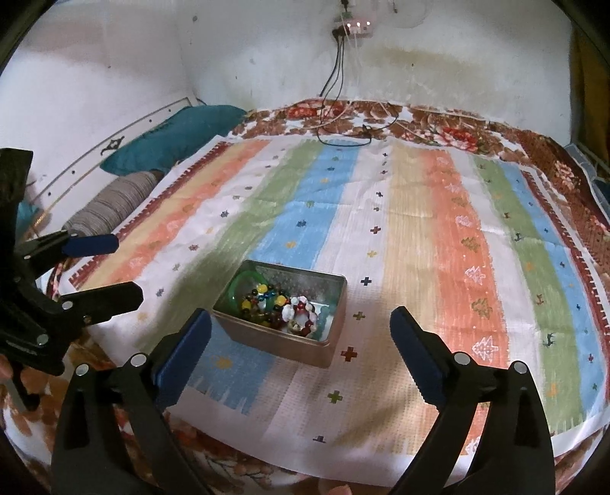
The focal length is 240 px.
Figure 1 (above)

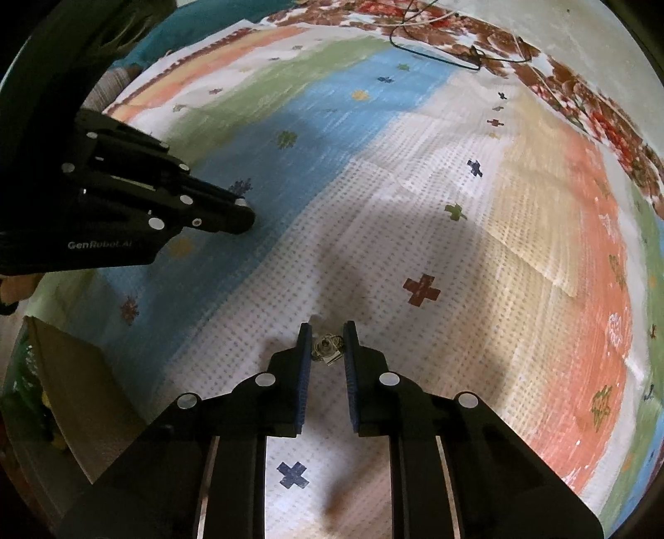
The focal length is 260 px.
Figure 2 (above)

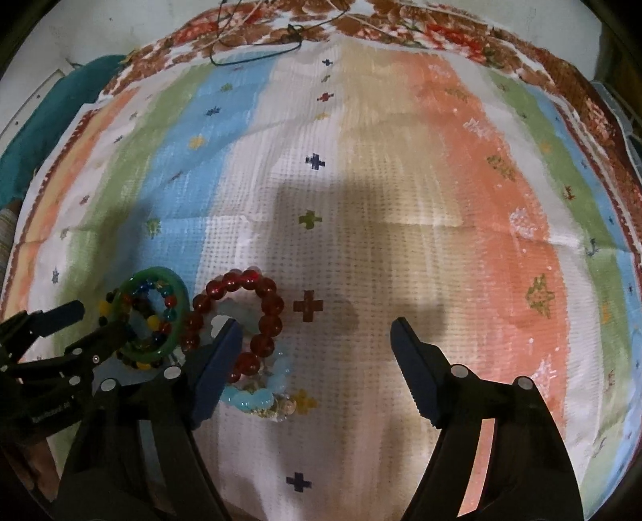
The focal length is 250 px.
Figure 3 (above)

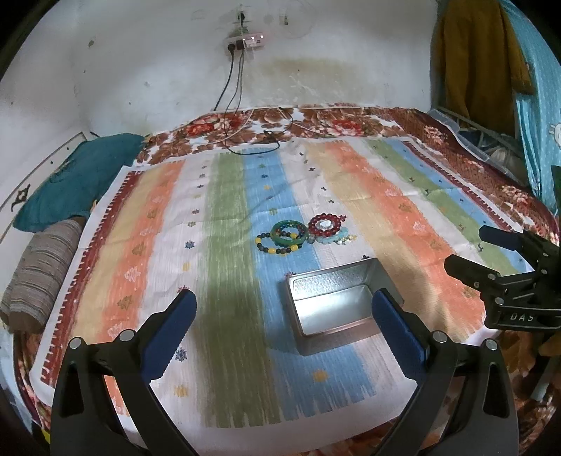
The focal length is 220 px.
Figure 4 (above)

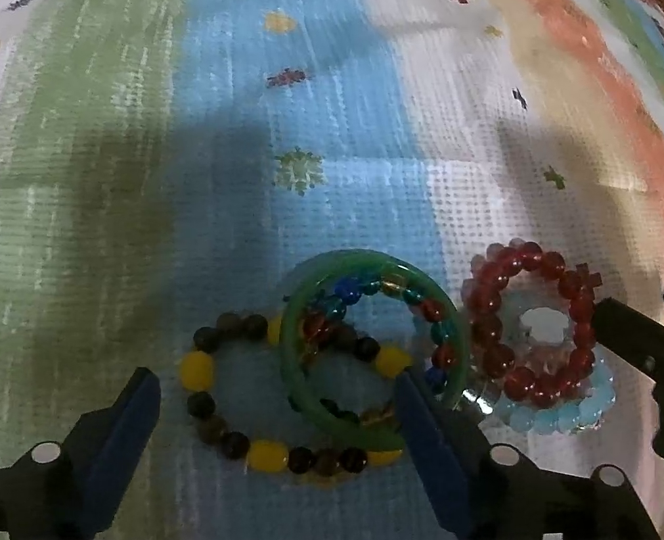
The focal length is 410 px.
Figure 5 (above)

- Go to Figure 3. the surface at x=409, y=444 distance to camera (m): 0.109
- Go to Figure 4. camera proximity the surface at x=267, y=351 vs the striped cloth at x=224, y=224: surface at x=267, y=351
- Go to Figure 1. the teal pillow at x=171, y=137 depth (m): 0.752
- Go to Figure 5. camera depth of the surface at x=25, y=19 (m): 0.167
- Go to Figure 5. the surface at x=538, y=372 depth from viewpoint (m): 0.142
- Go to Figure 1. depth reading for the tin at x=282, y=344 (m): 0.231
